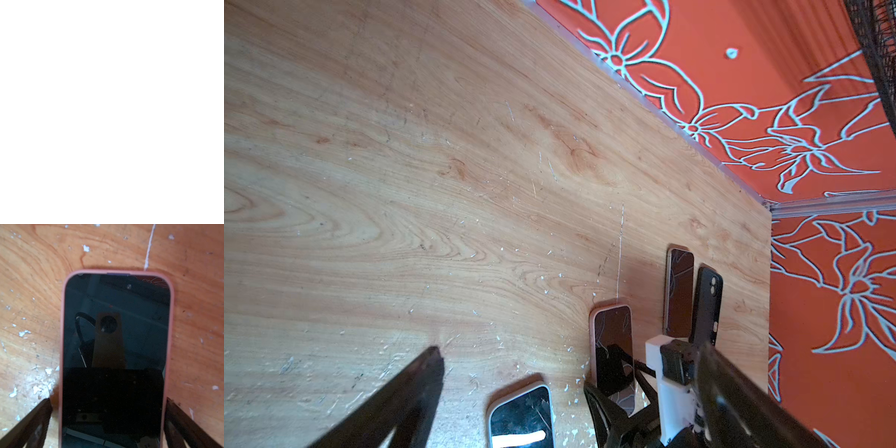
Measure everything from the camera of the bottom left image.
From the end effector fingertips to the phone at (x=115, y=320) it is 2.3 inches.
